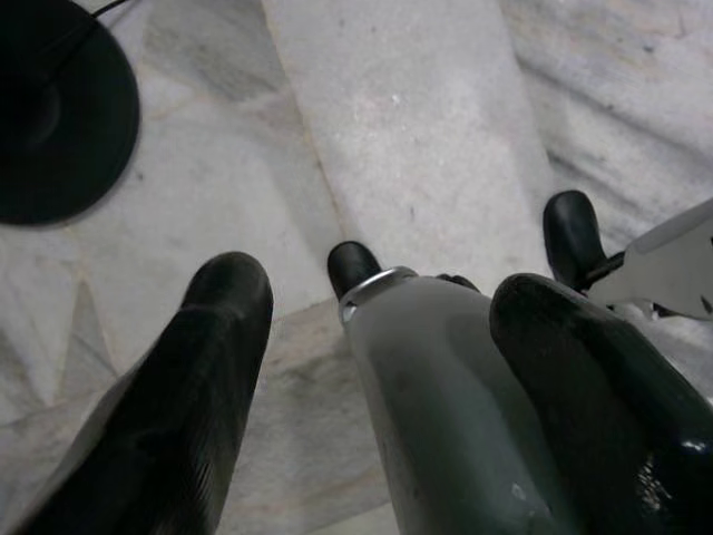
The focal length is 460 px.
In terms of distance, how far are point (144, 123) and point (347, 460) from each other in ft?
1.732

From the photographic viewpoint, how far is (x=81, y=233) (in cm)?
59.8

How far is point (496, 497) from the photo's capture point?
3.34 inches

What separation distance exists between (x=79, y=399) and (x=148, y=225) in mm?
259

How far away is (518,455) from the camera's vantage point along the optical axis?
0.290 ft

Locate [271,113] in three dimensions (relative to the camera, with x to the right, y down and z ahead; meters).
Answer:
(-0.116, -0.201, 0.588)

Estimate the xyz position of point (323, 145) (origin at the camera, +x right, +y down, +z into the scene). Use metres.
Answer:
(-0.048, -0.160, 0.592)

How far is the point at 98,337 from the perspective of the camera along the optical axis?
0.610 meters

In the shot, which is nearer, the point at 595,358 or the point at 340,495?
the point at 595,358

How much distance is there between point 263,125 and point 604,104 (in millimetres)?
450

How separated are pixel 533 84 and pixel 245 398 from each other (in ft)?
2.053

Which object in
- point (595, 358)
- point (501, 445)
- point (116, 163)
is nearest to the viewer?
point (595, 358)

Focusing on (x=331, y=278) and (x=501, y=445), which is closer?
(x=501, y=445)

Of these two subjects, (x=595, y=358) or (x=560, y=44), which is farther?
(x=560, y=44)

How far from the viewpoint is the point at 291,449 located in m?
0.623

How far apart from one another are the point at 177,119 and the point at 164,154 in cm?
4.8

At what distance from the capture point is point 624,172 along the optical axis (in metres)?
0.601

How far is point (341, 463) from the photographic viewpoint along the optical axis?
2.052 ft

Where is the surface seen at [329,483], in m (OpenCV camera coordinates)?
(-0.044, 0.301, 0.630)

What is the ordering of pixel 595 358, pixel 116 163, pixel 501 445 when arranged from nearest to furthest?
pixel 595 358 < pixel 501 445 < pixel 116 163

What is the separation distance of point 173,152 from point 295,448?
0.431m

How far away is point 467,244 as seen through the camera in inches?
23.81

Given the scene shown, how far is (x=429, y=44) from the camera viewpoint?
584 millimetres
